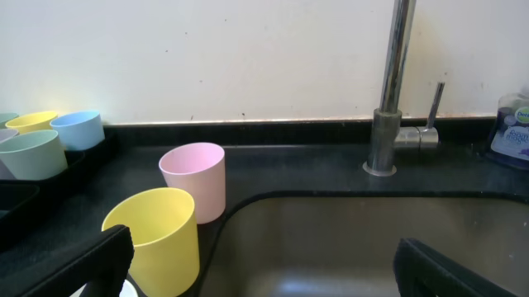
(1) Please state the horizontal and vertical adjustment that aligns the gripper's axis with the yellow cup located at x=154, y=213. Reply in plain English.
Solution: Shift 11 centimeters to the left and 11 centimeters down.
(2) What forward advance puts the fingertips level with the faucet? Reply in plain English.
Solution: Close to 27 centimeters.
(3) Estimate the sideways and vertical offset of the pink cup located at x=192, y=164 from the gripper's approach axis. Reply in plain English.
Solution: Aligning the claw with the pink cup located at x=192, y=164 in the tool frame takes 9 centimeters to the left and 10 centimeters down.
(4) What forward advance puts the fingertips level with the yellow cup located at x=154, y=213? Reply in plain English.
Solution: Close to 14 centimeters.
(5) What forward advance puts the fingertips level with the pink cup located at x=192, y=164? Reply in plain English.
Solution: Close to 22 centimeters.
